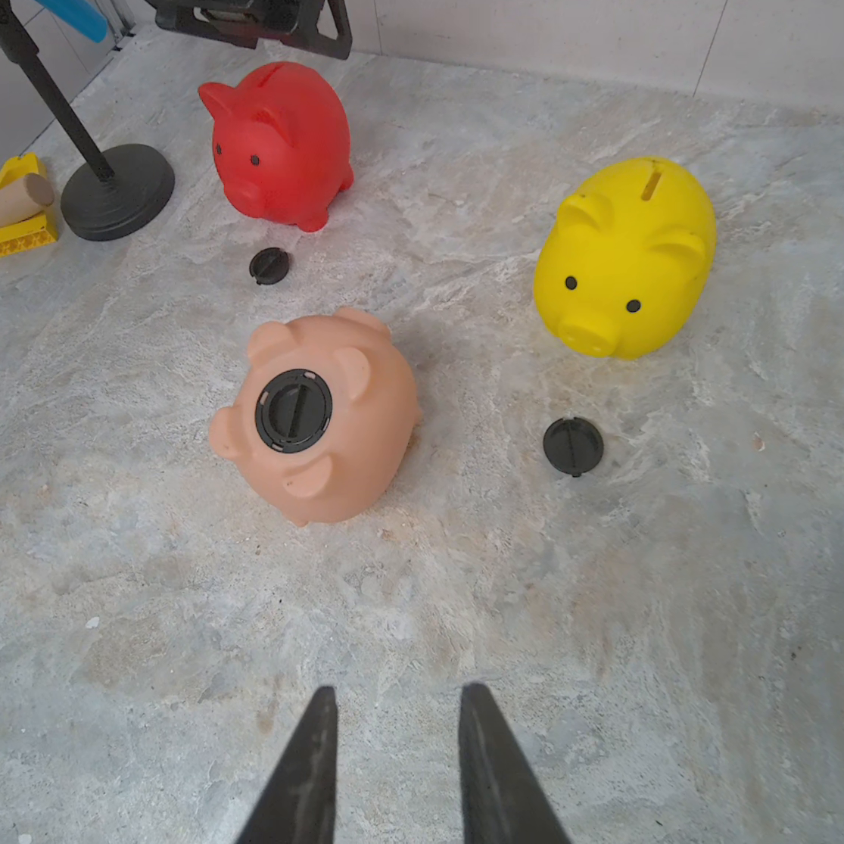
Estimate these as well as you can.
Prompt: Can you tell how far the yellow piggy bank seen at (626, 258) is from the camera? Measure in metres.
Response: Close to 0.283 metres.

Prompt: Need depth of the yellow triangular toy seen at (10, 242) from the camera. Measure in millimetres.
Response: Around 510 millimetres.

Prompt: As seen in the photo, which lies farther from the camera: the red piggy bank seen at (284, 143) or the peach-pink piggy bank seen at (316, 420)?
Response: The red piggy bank sits farther back.

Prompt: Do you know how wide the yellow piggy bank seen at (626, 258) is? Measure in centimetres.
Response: I'd say 9.1 centimetres.

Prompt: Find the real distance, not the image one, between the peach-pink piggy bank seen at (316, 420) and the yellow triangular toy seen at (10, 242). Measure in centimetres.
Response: Close to 45.0 centimetres.

